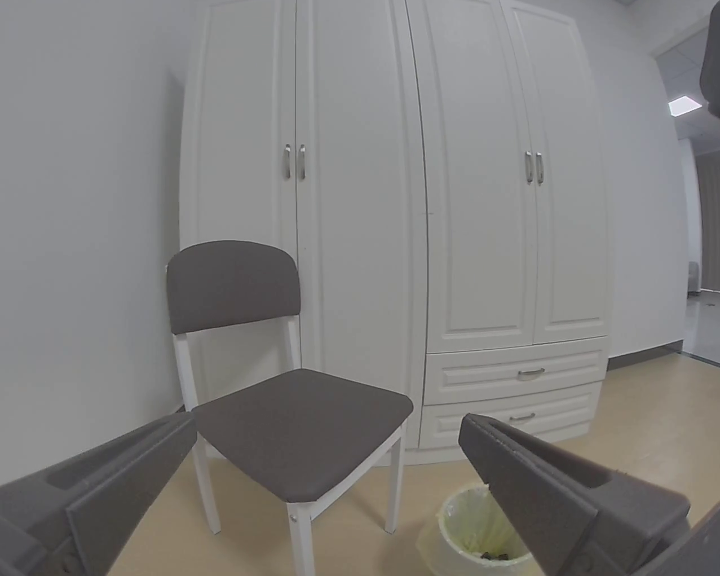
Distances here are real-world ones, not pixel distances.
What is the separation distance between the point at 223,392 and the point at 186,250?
0.558 metres

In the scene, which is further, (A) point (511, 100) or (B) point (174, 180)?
(B) point (174, 180)

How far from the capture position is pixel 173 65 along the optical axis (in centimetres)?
97.9

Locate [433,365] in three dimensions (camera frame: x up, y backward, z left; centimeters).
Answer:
(-25.3, -93.9, -24.3)

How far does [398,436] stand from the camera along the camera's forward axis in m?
0.635

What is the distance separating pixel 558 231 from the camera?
91.9 cm

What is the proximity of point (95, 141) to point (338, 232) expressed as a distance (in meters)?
0.838

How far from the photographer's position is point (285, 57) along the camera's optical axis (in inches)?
30.95

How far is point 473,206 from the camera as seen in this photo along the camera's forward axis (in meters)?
0.889

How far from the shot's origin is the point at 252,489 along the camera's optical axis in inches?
32.36

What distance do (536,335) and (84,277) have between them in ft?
4.829

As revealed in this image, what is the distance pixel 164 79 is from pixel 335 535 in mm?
1822

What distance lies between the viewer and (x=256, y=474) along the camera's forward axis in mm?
395

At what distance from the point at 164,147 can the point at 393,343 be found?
123.9 cm

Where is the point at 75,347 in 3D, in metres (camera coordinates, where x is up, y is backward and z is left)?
(-0.181, -0.583, 0.788)

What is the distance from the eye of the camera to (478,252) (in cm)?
90.8

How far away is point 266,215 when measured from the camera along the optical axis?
848 millimetres

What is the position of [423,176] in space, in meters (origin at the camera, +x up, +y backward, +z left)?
(0.343, -0.867, -0.200)

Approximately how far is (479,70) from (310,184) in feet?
2.369

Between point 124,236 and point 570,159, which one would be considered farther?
point 570,159

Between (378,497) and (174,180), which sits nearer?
(378,497)
